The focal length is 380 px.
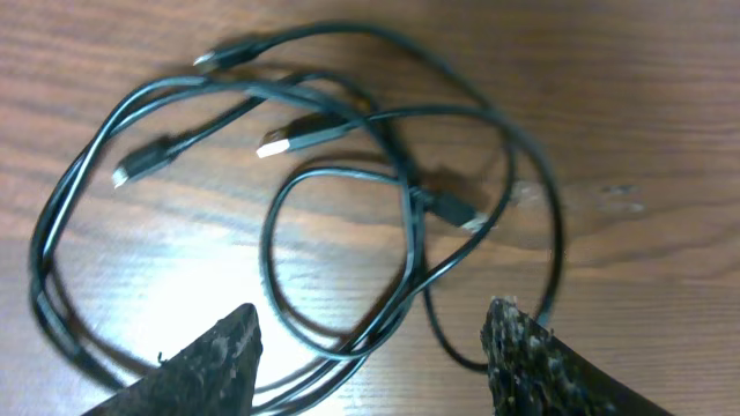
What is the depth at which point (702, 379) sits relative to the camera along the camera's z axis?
9.20 inches

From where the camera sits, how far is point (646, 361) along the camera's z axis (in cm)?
22.6

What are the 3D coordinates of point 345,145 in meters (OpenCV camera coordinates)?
(-0.011, -0.030, 0.184)

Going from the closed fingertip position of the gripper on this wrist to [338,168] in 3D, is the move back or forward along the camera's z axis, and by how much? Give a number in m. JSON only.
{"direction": "forward", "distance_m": 0.088}

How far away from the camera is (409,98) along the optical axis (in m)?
0.18

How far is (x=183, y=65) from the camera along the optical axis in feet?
0.56

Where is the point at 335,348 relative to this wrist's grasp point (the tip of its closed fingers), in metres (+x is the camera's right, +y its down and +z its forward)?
(-0.016, 0.040, 0.104)

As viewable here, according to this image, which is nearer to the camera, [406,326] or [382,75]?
[382,75]

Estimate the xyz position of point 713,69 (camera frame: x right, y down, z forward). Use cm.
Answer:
(19.1, -7.5, 20.5)

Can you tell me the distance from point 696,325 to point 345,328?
215 millimetres

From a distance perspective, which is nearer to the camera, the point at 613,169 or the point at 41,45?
the point at 41,45

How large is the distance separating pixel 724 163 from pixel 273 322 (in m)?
0.27

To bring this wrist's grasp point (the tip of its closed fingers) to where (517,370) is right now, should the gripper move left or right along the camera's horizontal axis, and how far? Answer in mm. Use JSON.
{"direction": "right", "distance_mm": 33}

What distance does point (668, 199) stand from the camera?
0.21 meters

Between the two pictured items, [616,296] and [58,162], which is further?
[616,296]

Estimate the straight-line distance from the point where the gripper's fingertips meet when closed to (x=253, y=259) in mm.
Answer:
107

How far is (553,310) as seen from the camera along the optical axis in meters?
0.21

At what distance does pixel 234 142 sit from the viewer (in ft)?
0.58

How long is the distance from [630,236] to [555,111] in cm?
8.6

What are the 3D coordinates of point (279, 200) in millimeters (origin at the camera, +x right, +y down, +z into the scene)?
(-42, -3, 182)

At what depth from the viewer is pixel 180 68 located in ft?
0.56

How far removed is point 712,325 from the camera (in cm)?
22.9

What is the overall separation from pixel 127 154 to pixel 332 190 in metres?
0.10

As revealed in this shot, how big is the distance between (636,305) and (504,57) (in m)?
0.16

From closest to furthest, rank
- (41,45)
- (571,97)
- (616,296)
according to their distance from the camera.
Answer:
(41,45), (571,97), (616,296)

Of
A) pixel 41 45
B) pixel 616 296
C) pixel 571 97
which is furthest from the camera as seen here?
pixel 616 296

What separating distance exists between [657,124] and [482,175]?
0.10 metres
